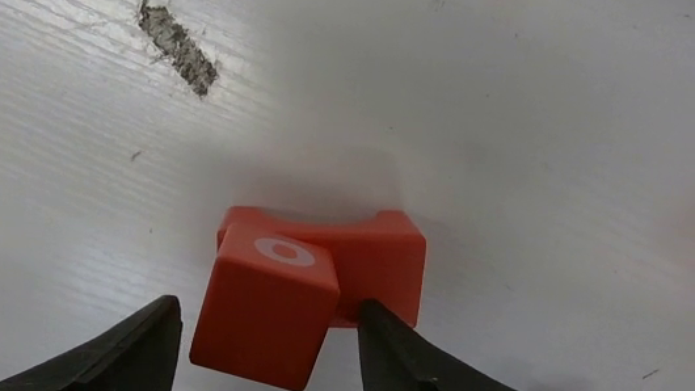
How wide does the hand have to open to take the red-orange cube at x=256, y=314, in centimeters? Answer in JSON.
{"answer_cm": 2.9}
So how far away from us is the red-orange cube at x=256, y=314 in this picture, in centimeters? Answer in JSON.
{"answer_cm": 12.0}
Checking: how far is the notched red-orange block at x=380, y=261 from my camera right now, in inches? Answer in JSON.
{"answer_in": 5.8}
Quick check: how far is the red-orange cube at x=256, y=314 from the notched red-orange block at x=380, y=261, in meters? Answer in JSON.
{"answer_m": 0.044}
